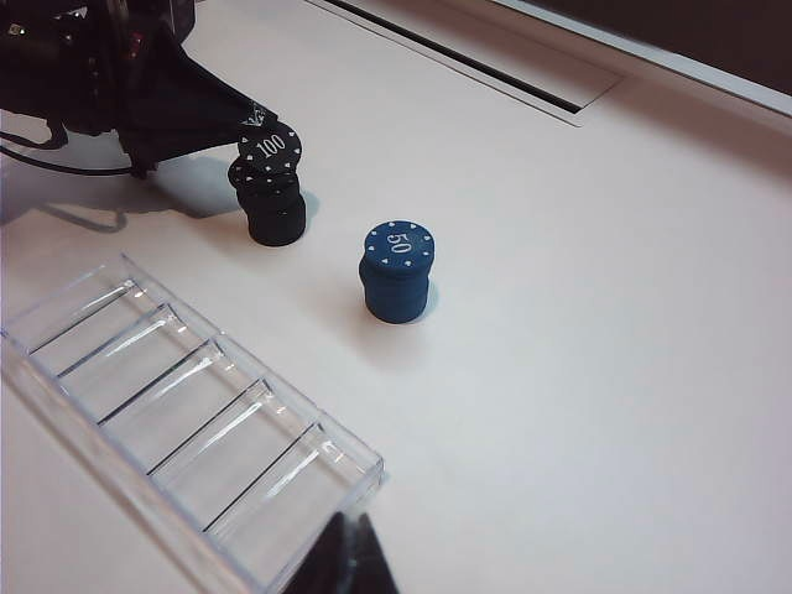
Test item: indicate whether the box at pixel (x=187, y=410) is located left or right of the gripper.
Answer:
left
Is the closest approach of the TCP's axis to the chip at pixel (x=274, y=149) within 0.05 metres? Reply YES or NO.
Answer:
NO.
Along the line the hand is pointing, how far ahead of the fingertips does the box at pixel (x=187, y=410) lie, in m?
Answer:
0.160
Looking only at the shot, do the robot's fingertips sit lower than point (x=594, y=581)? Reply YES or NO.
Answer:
NO.
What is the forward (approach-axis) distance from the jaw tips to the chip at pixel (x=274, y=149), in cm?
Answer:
29.0
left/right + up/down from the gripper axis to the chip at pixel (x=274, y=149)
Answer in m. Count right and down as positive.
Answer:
(-0.079, 0.026)
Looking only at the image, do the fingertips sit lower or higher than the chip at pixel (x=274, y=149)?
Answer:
Lower.
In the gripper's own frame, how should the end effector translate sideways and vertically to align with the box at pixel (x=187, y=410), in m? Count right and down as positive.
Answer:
(-0.109, 0.127)
